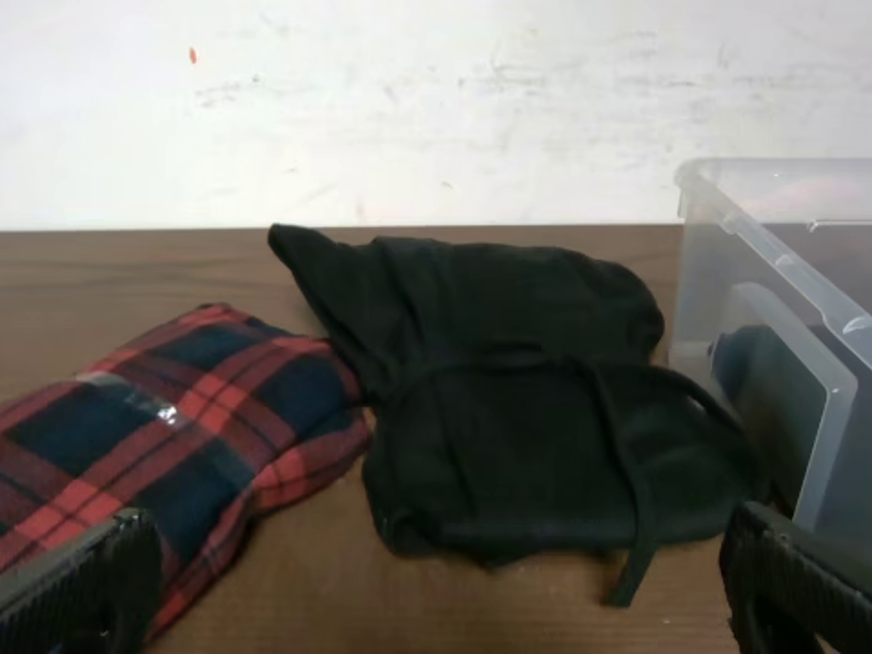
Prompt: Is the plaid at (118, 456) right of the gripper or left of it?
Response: Left

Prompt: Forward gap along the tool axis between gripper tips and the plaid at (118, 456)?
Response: 138 mm

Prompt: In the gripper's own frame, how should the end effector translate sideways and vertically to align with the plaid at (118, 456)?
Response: Left: 139 mm / down: 94 mm

